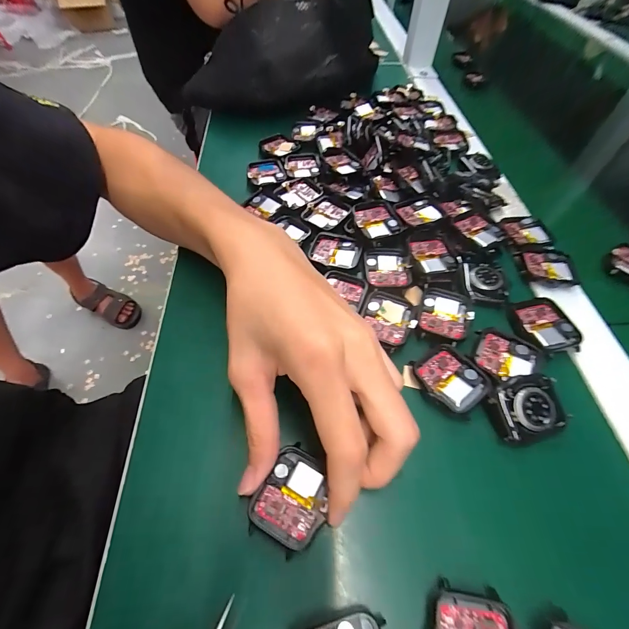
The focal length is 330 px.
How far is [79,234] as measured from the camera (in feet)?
0.962

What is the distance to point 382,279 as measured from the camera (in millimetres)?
262

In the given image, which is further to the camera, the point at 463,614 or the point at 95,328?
the point at 95,328

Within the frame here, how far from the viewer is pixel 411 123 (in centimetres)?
36.2

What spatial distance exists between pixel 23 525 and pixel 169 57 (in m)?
0.997

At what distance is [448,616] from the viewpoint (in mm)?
149

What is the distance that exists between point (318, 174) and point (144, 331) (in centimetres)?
97.3

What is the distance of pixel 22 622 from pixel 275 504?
0.926 ft

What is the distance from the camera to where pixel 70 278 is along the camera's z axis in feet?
3.277

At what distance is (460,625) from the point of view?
0.483 ft

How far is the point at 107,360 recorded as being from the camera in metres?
1.027

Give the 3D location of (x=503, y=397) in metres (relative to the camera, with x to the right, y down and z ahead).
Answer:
(0.115, 0.050, 0.197)

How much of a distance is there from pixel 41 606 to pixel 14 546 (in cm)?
5.5

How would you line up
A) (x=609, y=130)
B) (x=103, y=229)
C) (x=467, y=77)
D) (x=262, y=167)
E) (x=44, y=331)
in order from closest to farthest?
1. (x=262, y=167)
2. (x=467, y=77)
3. (x=609, y=130)
4. (x=44, y=331)
5. (x=103, y=229)

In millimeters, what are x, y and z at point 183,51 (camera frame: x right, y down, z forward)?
(-312, -625, 774)

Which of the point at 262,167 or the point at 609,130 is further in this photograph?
the point at 609,130

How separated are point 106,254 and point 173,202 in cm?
129.2

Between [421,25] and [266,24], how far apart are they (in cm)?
24.9

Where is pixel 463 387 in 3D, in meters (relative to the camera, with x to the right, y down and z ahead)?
(0.097, 0.047, 0.212)

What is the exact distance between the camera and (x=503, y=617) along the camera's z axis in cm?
14.9

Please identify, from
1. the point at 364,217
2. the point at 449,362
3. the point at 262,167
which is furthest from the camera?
the point at 262,167

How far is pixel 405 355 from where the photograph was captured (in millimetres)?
228

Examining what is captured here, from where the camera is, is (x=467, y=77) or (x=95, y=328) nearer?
(x=467, y=77)
